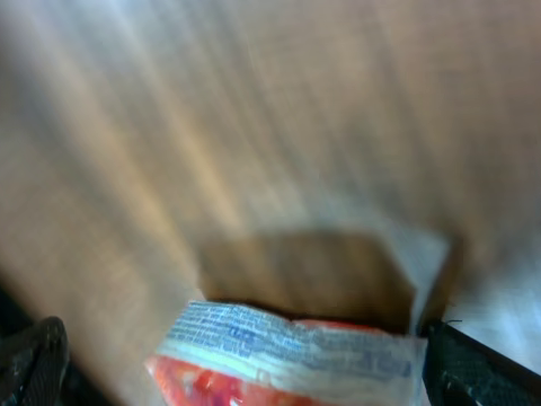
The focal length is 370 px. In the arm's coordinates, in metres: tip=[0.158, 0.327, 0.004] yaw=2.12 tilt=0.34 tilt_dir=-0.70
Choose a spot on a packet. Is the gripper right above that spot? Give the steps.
Packet: pixel (240, 356)
Going straight down, the gripper lands at: (257, 301)
Offset right in the picture ≈ 0.000 m
Offset up in the picture ≈ -0.008 m
Picture right, in the arm's axes = (cos(yaw), sin(yaw)) = (cos(2.12), sin(2.12)) = (-0.522, 0.853)
Picture up, in the arm's axes = (-sin(yaw), cos(yaw)) = (-0.853, -0.522)
Move = offset right × picture right + offset up × picture up = 0.000 × (-0.522, 0.853) + (-0.008) × (-0.853, -0.522) = (0.007, 0.004) m
Goal = tip + move = (0.158, 0.327) + (0.007, 0.004) = (0.165, 0.331) m
Length of the move = √(0.007² + 0.004²) = 0.008 m
Lined up (within 0.02 m)? 0.008 < 0.02, so yes
